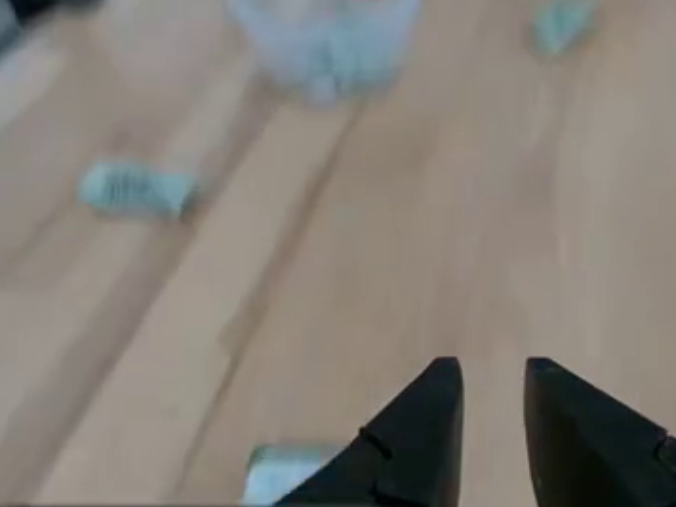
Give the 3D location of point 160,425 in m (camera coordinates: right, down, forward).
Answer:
(-0.064, 0.063, 0.234)

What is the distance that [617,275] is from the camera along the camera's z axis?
254 mm

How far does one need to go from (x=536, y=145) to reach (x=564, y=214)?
51mm

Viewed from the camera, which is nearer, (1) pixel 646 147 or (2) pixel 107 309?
(2) pixel 107 309

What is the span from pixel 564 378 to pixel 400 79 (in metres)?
0.299

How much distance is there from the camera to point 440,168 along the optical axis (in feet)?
1.017

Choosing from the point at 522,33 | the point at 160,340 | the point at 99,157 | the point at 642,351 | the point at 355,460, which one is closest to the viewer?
the point at 355,460

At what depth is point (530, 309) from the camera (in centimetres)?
24.7

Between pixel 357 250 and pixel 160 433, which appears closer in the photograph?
pixel 160 433

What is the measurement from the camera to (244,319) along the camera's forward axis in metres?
0.261

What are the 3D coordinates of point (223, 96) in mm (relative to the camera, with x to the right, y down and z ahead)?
(-63, -89, 367)

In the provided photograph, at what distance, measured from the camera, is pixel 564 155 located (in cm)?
30.8

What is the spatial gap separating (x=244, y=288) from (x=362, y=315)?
2.10 inches

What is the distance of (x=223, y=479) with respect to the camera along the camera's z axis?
21.7 cm

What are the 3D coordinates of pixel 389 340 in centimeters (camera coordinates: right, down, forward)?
(2.1, 3.5, 24.6)

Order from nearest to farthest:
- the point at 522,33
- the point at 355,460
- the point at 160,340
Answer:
the point at 355,460
the point at 160,340
the point at 522,33

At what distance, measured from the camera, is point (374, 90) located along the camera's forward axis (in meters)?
0.358

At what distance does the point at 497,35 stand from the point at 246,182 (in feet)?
0.635

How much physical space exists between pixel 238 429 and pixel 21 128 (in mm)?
231

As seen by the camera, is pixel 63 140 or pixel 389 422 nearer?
pixel 389 422

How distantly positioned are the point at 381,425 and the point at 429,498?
18 millimetres

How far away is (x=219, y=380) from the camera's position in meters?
0.243

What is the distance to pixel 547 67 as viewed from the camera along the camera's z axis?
0.360 m
